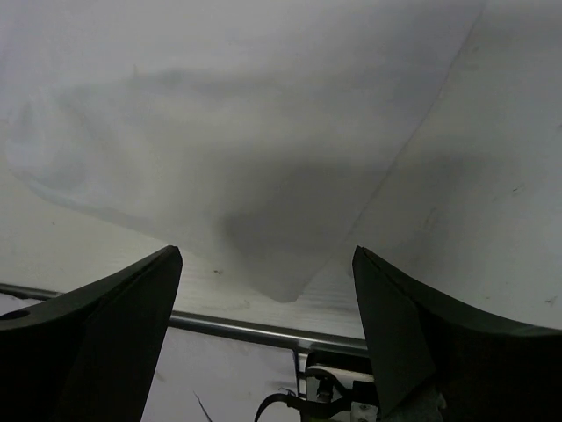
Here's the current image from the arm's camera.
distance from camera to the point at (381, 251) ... 16.5 cm
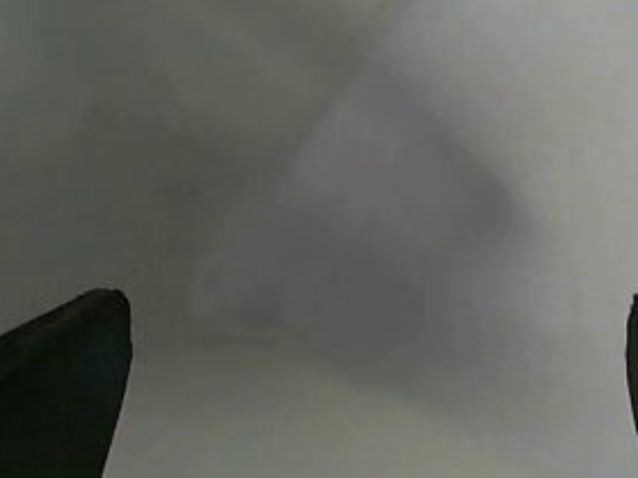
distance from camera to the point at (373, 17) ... 16.8 cm
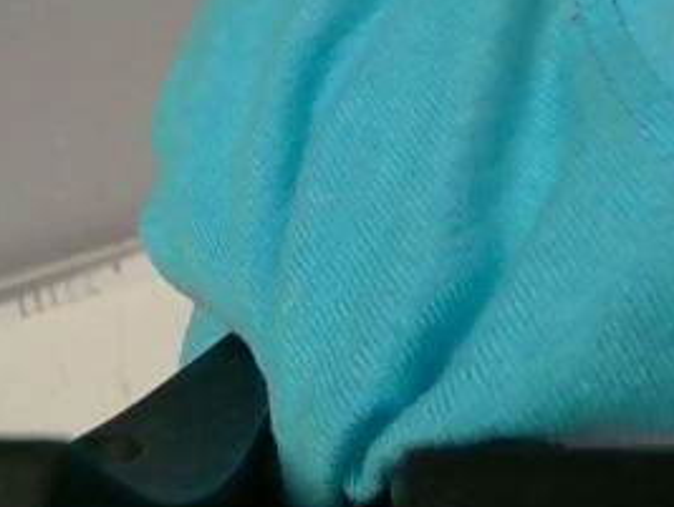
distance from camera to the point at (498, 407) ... 8.0 cm
